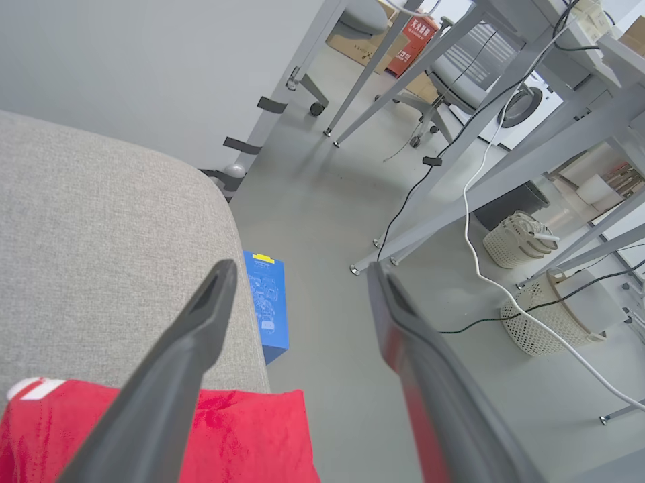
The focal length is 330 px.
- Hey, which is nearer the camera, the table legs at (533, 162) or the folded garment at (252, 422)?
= folded garment
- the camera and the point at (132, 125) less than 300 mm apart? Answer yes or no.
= no
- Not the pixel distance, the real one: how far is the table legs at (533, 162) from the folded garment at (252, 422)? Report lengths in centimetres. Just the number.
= 74.3
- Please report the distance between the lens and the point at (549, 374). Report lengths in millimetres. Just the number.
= 1515
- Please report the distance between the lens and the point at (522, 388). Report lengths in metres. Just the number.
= 1.349
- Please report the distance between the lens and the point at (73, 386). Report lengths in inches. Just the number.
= 6.4
